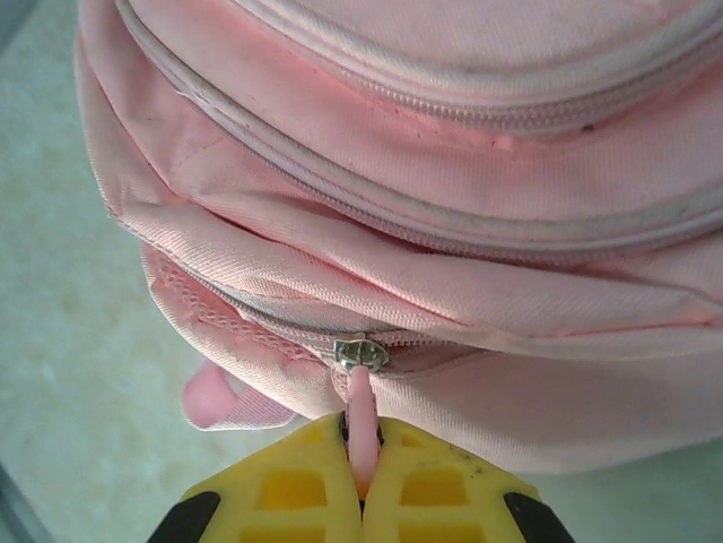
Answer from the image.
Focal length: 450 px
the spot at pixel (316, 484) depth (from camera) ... 71 mm
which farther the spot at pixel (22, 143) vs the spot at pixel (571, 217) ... The spot at pixel (22, 143)
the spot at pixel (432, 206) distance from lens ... 103 mm
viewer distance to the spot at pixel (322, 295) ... 108 mm
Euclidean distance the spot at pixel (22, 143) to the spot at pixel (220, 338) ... 381 mm
